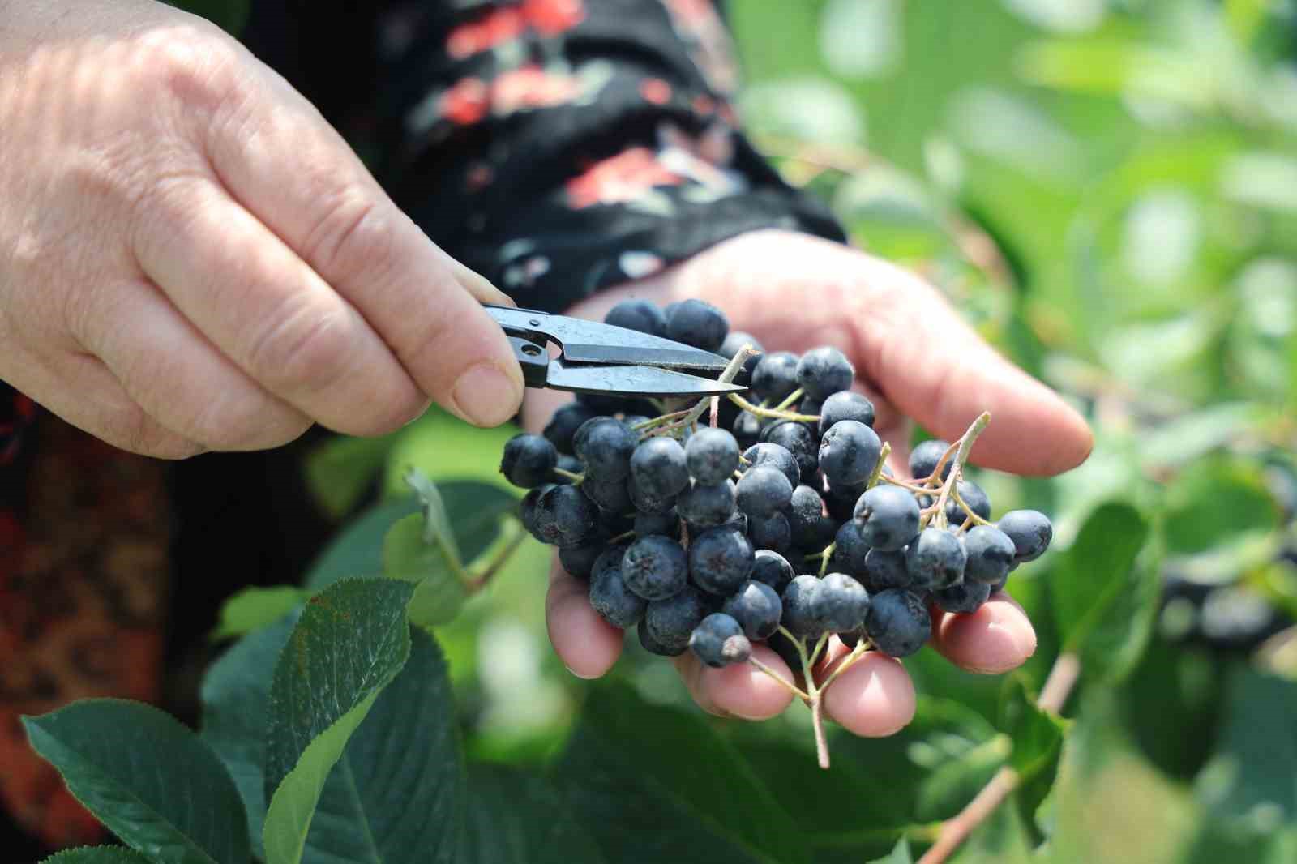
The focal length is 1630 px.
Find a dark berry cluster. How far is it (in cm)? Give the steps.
Pixel: (762, 510)
Edge pixels: (505, 455), (1034, 557)
Apparent size = √((1034 − 505)² + (557 − 455)²) = 539 px
Actual size ≈ 10.0 cm
Depth = focal length × actual size ÷ apparent size = 1630 × 10.0 ÷ 539 = 30.2 cm
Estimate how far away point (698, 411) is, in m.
0.309
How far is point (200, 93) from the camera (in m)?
0.277
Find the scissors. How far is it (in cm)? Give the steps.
Pixel: (605, 357)
Edge pixels: (488, 313), (745, 388)
Apparent size = √((745 − 488)² + (388 − 313)²) = 268 px
Actual size ≈ 5.0 cm
Depth = focal length × actual size ÷ apparent size = 1630 × 5.0 ÷ 268 = 30.4 cm
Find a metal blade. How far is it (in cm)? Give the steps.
Pixel: (606, 340)
Edge pixels: (490, 311), (725, 366)
Apparent size = √((725 − 490)² + (366 − 311)²) = 241 px
Actual size ≈ 4.6 cm
Depth = focal length × actual size ÷ apparent size = 1630 × 4.6 ÷ 241 = 31.1 cm
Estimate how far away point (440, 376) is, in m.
0.289
